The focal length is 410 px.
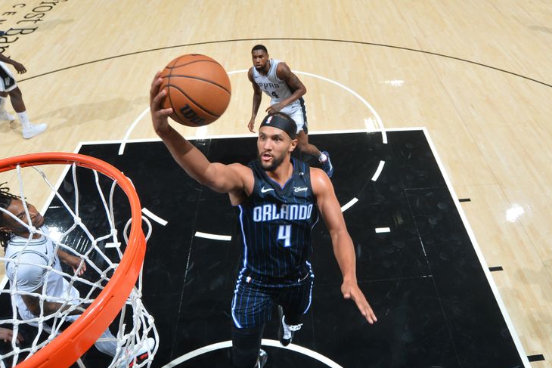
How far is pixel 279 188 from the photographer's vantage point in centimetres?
271

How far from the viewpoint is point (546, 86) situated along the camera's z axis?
689 centimetres

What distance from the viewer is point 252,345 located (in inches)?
113

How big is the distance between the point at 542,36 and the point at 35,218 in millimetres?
9495

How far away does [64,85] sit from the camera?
23.6 feet

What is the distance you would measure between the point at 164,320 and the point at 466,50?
738 centimetres

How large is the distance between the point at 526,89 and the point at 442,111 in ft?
5.58

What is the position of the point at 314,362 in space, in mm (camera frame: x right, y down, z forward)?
(326, 1497, 3397)

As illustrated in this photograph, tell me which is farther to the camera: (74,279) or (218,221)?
(218,221)

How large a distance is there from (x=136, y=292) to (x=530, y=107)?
647 cm

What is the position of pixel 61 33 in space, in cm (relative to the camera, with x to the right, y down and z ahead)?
(-468, -328, 880)

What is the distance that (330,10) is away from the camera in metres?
9.63

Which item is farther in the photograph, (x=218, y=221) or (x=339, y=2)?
(x=339, y=2)

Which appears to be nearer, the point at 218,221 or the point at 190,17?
the point at 218,221

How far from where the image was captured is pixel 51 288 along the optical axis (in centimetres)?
292

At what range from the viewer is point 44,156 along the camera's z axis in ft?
8.94

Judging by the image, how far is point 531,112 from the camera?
20.7 feet

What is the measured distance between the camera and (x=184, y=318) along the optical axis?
3.72 m

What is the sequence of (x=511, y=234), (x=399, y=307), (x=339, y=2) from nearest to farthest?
(x=399, y=307)
(x=511, y=234)
(x=339, y=2)

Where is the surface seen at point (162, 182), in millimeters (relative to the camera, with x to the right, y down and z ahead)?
(-1424, -18, 5085)

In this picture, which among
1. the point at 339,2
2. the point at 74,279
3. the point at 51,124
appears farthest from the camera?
the point at 339,2

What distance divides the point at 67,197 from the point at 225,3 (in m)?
7.05

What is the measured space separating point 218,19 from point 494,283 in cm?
788
